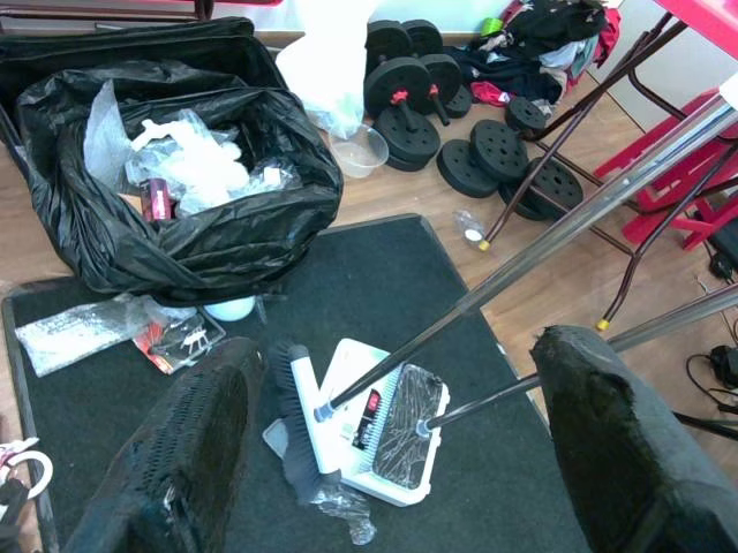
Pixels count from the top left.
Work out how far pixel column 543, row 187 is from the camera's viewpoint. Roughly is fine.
Around 5 feet
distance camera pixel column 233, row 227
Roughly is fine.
Around 3 feet
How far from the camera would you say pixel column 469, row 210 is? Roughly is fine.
Around 5 feet
